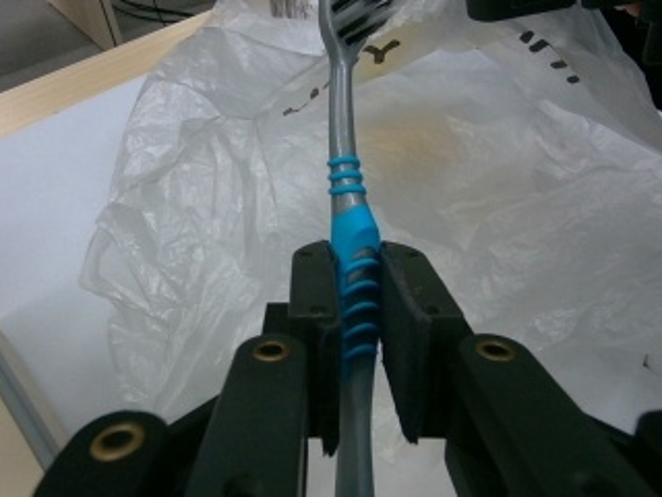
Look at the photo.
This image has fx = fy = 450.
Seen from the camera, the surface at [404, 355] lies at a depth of 3.1 in.
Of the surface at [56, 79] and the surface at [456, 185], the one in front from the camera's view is the surface at [456, 185].
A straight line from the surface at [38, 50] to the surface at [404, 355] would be 81.9 in long.
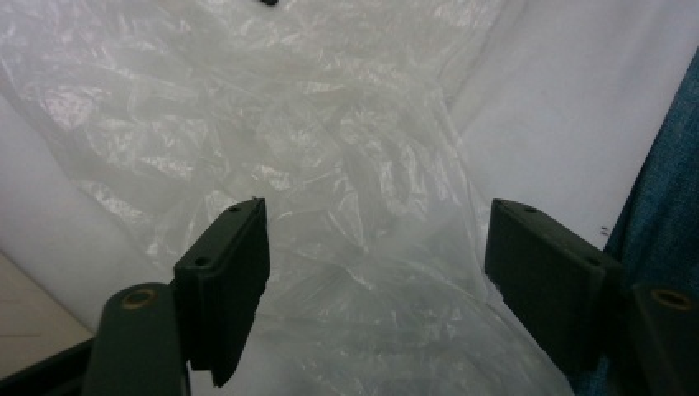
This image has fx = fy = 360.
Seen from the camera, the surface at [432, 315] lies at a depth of 4.7 in.
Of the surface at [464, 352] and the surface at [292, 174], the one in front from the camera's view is the surface at [464, 352].
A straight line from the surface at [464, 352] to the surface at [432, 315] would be 0.6 in long.
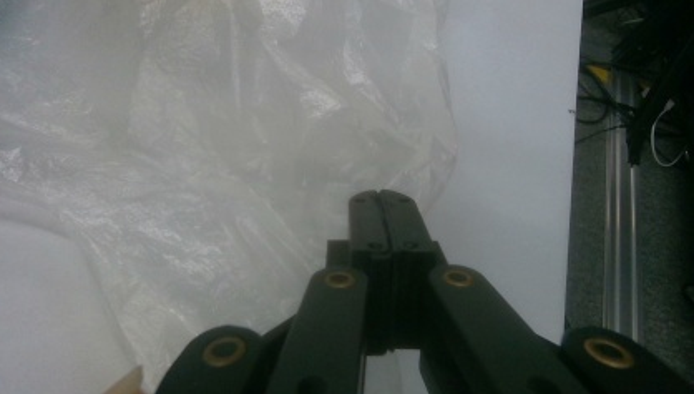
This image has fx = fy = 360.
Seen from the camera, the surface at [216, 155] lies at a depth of 6.0 in.
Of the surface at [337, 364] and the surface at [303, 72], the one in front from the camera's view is the surface at [337, 364].
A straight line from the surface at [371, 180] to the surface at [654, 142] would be 51.5 in long.
